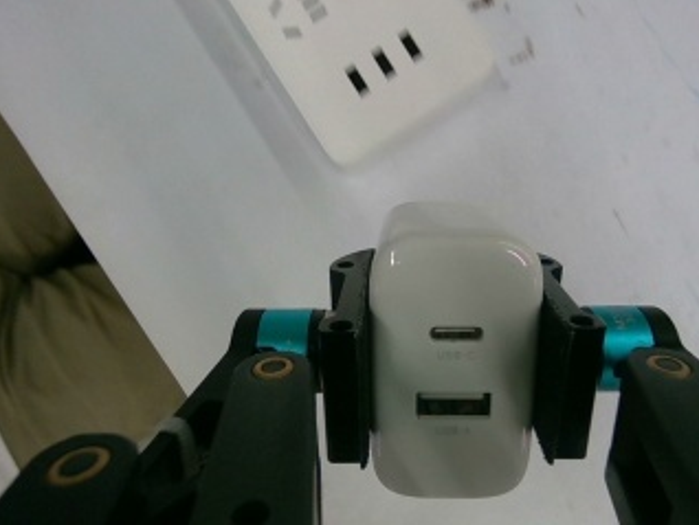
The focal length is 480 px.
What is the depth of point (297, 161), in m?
0.241
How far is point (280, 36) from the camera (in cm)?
21.0
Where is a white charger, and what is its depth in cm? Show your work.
Pixel: (458, 275)
Edge pixels: (374, 350), (535, 350)
Size in the image = 535 − 374 = 161 px
Physical size ≈ 3.0 cm
Depth = focal length × physical size / size in the image = 480 × 3.0 / 161 = 8.9 cm
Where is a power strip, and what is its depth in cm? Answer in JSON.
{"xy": [376, 58], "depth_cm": 20.9}
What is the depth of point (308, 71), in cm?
21.1
